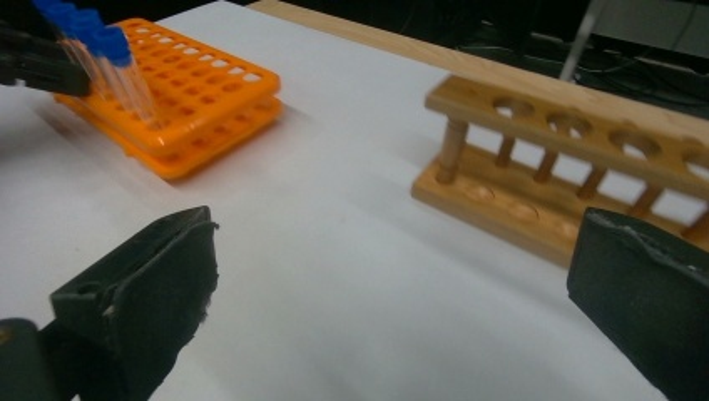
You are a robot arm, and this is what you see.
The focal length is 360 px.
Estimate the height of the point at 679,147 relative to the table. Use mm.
around 85 mm
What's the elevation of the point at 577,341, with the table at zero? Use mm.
around 0 mm
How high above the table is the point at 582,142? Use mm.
around 84 mm
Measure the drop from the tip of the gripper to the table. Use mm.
around 109 mm
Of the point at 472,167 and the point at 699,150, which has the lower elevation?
the point at 472,167
